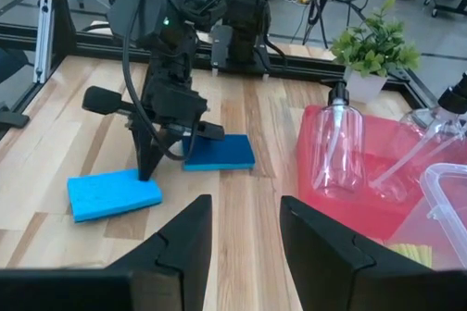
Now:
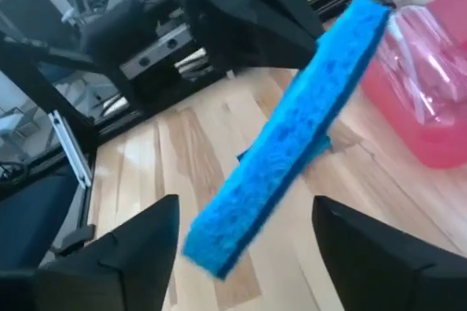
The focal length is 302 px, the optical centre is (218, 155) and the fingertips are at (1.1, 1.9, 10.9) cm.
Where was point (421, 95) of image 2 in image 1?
[326, 170]
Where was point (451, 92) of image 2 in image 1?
[341, 178]
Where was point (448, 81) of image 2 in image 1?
[343, 171]
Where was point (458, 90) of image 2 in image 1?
[345, 179]
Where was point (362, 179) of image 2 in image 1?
[258, 205]
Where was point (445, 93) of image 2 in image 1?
[338, 176]
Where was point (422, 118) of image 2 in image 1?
[317, 184]
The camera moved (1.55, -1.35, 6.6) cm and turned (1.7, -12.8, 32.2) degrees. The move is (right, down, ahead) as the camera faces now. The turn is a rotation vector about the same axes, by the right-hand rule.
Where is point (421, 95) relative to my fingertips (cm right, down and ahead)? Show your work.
In image 1: (326, 170)
Lens distortion: small, but the point shifts too little to triangulate reliably
Depth ≈ 28.7 cm
Right of the camera ≈ 19.5 cm
Down from the camera ≈ -5.8 cm
Offset = (right, down, depth) − fingertips = (19.5, -5.8, 28.7) − (1.1, 1.9, 10.9) = (18.4, -7.7, 17.8) cm
Between the fingers? no
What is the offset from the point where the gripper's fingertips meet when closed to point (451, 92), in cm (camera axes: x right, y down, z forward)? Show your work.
In image 1: (341, 178)
Lens distortion: small, but the point shifts too little to triangulate reliably
Depth ≈ 26.8 cm
Right of the camera ≈ 21.0 cm
Down from the camera ≈ -5.7 cm
Offset = (right, down, depth) − fingertips = (21.0, -5.7, 26.8) − (1.1, 1.9, 10.9) = (19.9, -7.6, 15.9) cm
Between the fingers? no
